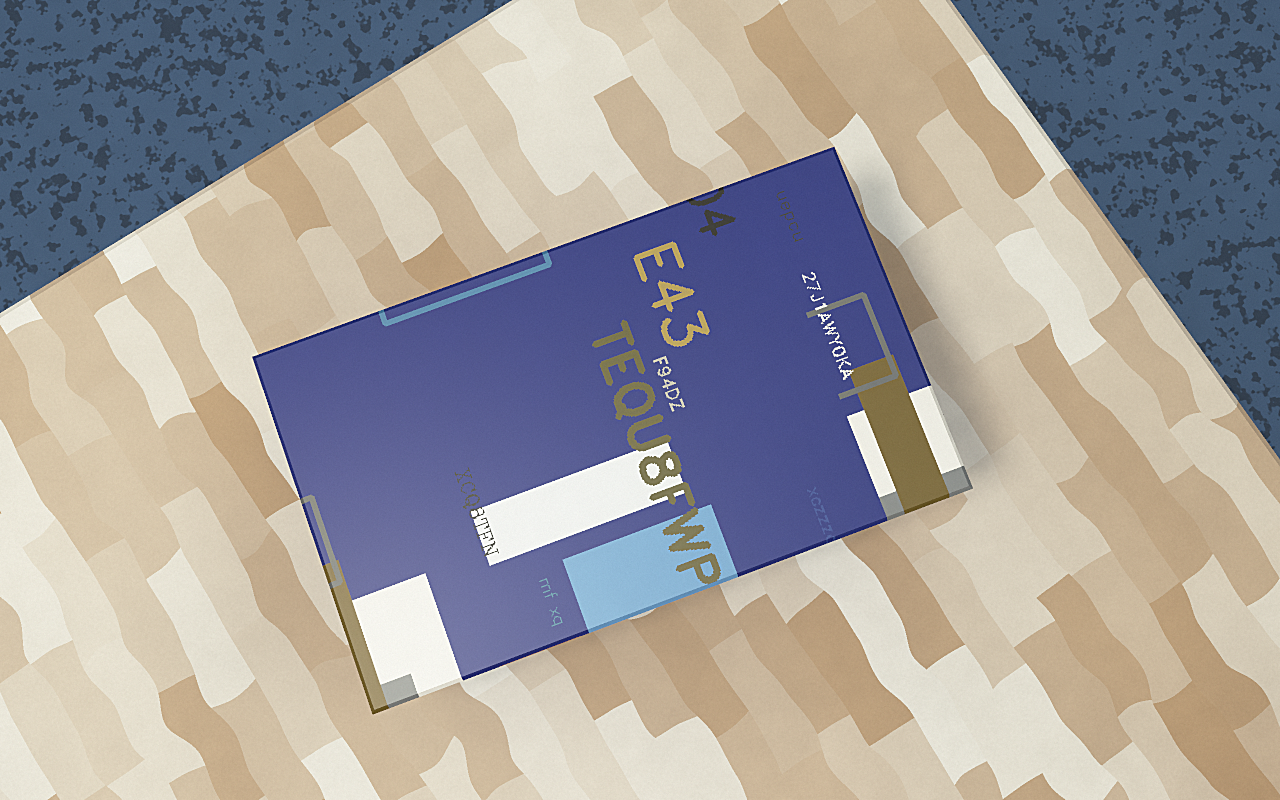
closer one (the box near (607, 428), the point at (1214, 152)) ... The box near (607, 428)
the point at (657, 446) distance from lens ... 27 centimeters
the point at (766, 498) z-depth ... 26 centimeters
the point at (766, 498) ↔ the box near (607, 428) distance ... 3 centimeters
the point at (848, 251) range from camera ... 27 centimeters
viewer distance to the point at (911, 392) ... 27 centimeters
